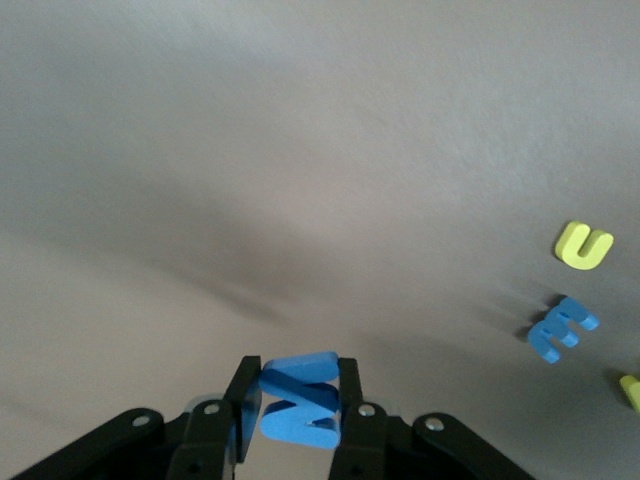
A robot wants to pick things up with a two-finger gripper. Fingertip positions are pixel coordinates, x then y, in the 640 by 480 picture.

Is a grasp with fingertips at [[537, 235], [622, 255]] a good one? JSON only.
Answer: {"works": true}

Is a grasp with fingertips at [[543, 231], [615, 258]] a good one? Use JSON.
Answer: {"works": true}

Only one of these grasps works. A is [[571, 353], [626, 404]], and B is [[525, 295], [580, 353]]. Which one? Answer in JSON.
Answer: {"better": "B", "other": "misses"}

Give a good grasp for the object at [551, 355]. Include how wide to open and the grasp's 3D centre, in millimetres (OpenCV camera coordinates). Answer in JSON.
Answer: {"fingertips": [[513, 358], [596, 285]], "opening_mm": 64, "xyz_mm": [139, 48, 232]}

